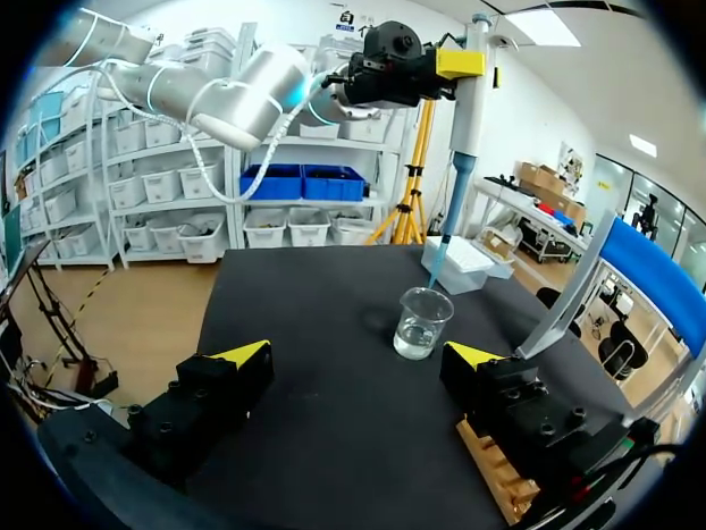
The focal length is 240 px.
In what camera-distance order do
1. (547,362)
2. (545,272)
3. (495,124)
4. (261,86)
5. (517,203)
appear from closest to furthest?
(261,86) < (547,362) < (517,203) < (495,124) < (545,272)

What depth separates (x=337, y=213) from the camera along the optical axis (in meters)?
2.127

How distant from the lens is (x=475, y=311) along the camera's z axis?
0.404 metres

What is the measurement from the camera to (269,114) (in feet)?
0.916

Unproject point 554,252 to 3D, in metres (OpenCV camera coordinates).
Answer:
(2.795, -0.158, 2.456)

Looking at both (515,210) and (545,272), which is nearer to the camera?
(515,210)

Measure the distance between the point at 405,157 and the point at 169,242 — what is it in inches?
74.00

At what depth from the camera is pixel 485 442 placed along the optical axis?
17.5 centimetres

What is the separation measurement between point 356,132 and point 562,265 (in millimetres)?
3474

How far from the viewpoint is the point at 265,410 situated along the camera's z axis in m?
0.216

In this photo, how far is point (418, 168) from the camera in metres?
1.751

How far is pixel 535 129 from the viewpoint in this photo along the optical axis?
7.370 feet

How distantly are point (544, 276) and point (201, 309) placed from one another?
3.385 metres

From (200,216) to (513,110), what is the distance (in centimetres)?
363.5

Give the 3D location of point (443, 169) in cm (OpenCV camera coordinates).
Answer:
(95.6, -101.3, 227.9)

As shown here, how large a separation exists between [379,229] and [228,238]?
117.5 cm

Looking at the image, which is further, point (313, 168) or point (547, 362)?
point (313, 168)

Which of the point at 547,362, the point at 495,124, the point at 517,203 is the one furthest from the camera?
the point at 495,124

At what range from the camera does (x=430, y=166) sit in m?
2.235

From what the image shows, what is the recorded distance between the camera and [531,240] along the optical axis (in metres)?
2.555

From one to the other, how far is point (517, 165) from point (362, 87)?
3386 mm

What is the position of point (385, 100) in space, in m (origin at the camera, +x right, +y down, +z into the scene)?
(0.035, -0.183, 0.219)
